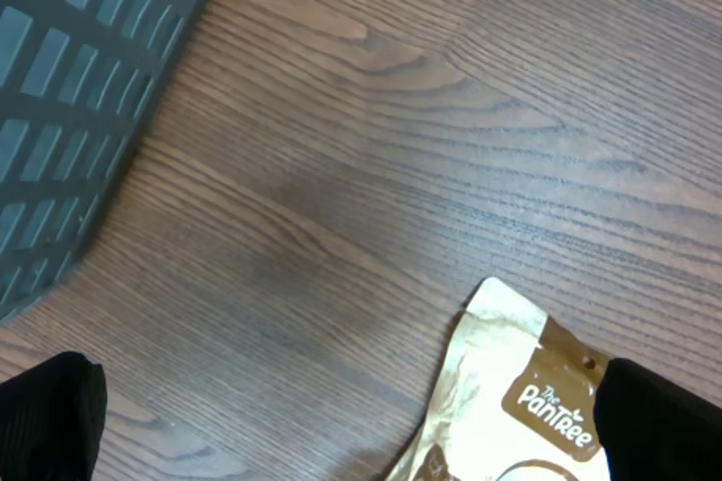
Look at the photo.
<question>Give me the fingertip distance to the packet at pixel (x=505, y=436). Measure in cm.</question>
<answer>~24 centimeters</answer>
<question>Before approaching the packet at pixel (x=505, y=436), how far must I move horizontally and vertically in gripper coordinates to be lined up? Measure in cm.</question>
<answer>right: 10 centimeters, down: 18 centimeters</answer>
